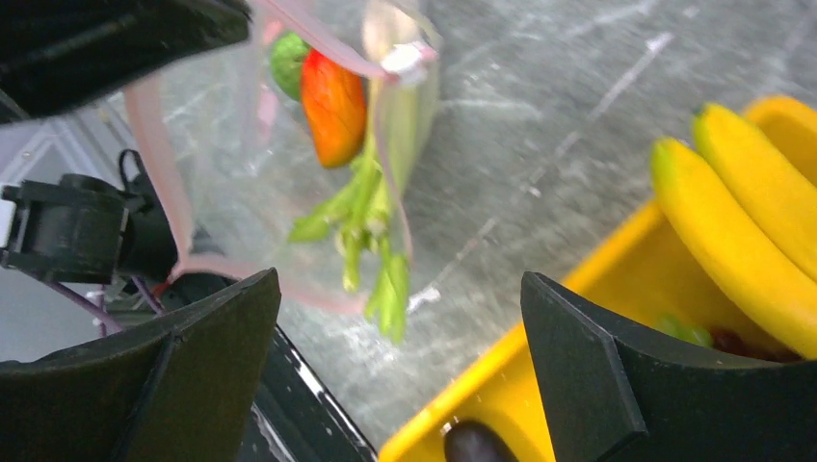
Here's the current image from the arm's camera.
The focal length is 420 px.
Tell me if the tool tip is pointed at the red pepper with no more than 4.6 centimeters of miss. Answer: no
Lateral shift needed to align the end effector with the eggplant at 472,442? Give it in cm. Just the number. Use signs: + is left. Answer: -4.6
depth of the eggplant at 472,442
Give it in cm. Just the number. Answer: 29.7
